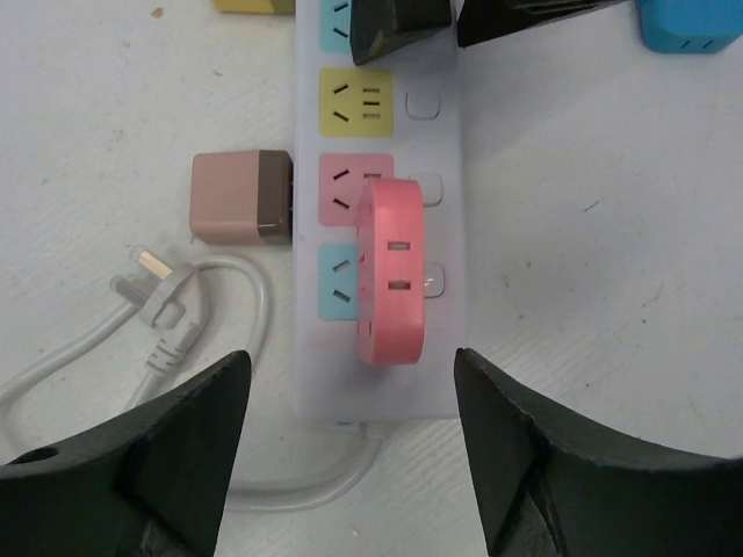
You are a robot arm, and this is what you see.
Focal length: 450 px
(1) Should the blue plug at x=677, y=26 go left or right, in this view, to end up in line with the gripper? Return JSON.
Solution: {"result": "left"}
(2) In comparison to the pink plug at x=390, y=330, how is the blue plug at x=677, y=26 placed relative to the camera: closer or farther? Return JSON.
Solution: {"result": "farther"}
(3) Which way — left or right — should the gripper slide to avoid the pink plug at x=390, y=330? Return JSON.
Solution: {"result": "left"}
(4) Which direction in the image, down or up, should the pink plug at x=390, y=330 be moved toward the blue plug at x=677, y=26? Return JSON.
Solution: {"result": "up"}
